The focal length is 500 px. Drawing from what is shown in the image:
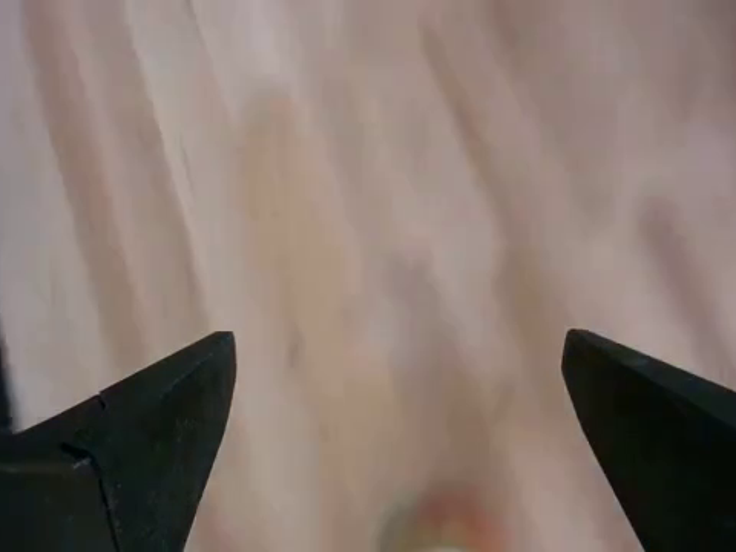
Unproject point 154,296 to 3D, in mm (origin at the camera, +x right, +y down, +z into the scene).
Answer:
(-134, 13, 313)

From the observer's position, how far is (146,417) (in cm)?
7.1

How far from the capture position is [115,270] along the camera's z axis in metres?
0.321

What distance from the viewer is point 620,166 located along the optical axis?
0.908 feet

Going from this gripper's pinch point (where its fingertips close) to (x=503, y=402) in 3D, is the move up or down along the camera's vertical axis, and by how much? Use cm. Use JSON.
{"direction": "down", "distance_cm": 4.9}

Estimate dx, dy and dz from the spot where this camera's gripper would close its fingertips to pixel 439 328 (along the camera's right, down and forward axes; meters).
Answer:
(0.030, 0.011, 0.170)

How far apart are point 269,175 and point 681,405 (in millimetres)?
276

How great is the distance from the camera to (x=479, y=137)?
29.4cm

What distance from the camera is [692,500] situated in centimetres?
7.2

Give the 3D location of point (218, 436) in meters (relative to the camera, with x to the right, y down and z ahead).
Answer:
(-0.029, 0.031, 0.097)

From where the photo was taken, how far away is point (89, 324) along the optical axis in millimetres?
318

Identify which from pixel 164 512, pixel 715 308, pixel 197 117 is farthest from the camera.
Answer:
pixel 197 117

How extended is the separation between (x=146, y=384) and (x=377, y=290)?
21.3 centimetres

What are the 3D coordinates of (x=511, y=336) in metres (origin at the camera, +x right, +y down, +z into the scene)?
(0.078, 0.033, 0.272)

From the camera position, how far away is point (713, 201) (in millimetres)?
265

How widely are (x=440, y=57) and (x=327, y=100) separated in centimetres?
7.5

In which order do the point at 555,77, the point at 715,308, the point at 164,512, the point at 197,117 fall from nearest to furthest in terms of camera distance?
the point at 164,512 < the point at 715,308 < the point at 555,77 < the point at 197,117

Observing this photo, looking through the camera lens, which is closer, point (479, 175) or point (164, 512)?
point (164, 512)

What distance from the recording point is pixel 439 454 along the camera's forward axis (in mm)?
269

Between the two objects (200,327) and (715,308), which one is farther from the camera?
(200,327)

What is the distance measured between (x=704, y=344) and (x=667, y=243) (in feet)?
0.180

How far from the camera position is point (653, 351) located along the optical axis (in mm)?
259

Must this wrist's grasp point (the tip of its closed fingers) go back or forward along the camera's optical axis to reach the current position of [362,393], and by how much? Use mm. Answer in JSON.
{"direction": "forward", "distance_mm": 172}

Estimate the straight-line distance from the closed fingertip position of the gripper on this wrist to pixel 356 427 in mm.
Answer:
182

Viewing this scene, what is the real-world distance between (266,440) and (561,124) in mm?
248

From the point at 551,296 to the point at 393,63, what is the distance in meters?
0.171
